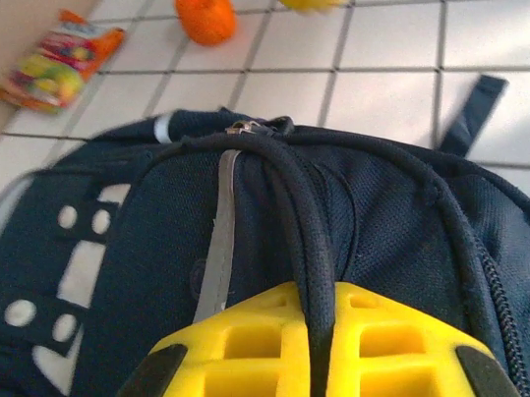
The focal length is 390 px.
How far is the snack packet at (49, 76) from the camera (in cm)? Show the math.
True size ≈ 13.2 cm
Opposite edges: (23, 106), (93, 26)
Size in the image = √((93 - 23)² + (106 - 26)²) = 106 px
Depth = focal length · true size / size in the image = 390 · 13.2 / 106 = 48.6 cm
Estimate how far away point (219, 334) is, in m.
0.07
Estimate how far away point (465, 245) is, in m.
0.10
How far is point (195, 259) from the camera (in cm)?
12.3
